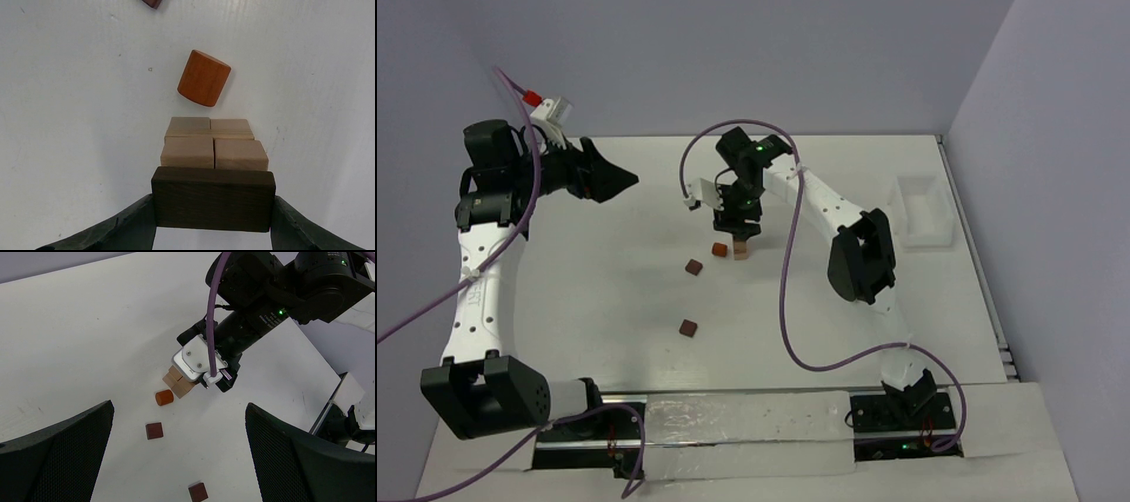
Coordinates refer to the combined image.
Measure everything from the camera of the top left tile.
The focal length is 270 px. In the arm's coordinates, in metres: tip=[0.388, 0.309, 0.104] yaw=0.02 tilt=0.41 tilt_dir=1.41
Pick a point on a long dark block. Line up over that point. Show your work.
Long dark block: at (213, 199)
Spot straight below the gripper: (213, 199)
Offset right in the image ≈ -0.001 m
Offset up in the image ≈ 0.007 m
Image right, in the arm's axes = (cos(yaw), sin(yaw)) = (cos(0.02), sin(0.02)) = (1.000, 0.020)
Image up, in the arm's axes = (-sin(yaw), cos(yaw)) = (-0.020, 1.000)
Move = offset right * image right + offset up * image up = -0.001 * (1.000, 0.020) + 0.007 * (-0.020, 1.000) = (-0.001, 0.007) m
Goal = tip + move = (0.388, 0.309) + (-0.001, 0.007) = (0.387, 0.316) m
Distance to move = sqrt((-0.001)^2 + 0.007^2) = 0.007 m
Already lined up (within 0.02 m)? 0.007 < 0.02, so yes
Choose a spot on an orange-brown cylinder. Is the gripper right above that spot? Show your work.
Orange-brown cylinder: at (204, 78)
Spot straight below the gripper: (213, 199)
Offset right in the image ≈ -0.003 m
Offset up in the image ≈ 0.054 m
Image right, in the arm's axes = (cos(yaw), sin(yaw)) = (cos(0.02), sin(0.02)) = (1.000, 0.020)
Image up, in the arm's axes = (-sin(yaw), cos(yaw)) = (-0.020, 1.000)
Move = offset right * image right + offset up * image up = -0.003 * (1.000, 0.020) + 0.054 * (-0.020, 1.000) = (-0.004, 0.054) m
Goal = tip + move = (0.388, 0.309) + (-0.004, 0.054) = (0.384, 0.363) m
Distance to move = sqrt((-0.004)^2 + 0.054^2) = 0.054 m
Lined up (within 0.02 m)? 0.054 >= 0.02, so no
